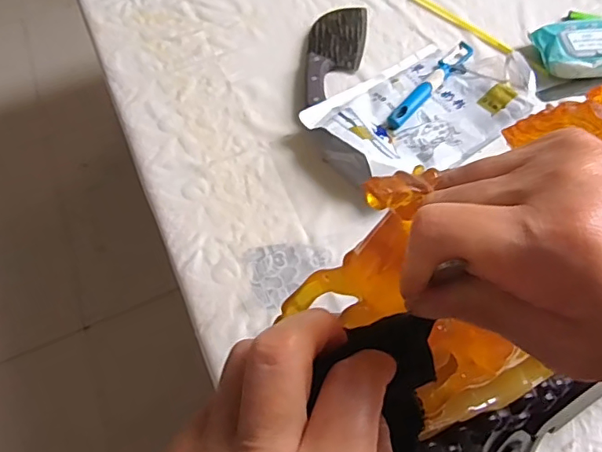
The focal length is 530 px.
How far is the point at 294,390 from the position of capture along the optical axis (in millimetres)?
168

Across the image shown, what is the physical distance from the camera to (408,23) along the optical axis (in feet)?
2.565

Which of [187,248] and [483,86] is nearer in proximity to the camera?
[187,248]

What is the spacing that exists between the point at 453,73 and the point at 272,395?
0.618 m

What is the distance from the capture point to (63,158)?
1385 mm

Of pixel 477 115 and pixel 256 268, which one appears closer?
pixel 256 268

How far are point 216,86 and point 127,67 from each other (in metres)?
0.137

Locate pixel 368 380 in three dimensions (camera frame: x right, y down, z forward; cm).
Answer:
(2.3, 5.1, 17.5)

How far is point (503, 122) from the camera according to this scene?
2.088 ft

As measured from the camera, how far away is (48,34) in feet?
5.929

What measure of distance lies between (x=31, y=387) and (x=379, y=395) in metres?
1.081

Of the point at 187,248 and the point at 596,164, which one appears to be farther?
the point at 187,248

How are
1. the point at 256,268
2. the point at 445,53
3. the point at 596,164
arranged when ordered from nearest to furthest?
the point at 596,164
the point at 256,268
the point at 445,53

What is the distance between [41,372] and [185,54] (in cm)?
67.9

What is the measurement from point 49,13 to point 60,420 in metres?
1.332

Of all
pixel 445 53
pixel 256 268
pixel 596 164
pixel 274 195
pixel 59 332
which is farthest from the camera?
pixel 59 332

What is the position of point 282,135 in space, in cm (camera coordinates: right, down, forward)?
(-1.9, -11.2, 68.2)

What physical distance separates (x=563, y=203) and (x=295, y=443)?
0.107 meters

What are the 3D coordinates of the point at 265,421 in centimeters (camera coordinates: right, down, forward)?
(-1.0, 5.9, 16.4)

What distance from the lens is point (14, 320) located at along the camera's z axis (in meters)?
1.199

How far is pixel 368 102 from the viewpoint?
0.677 metres

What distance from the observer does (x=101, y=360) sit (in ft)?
3.804

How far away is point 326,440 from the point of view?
0.539 ft
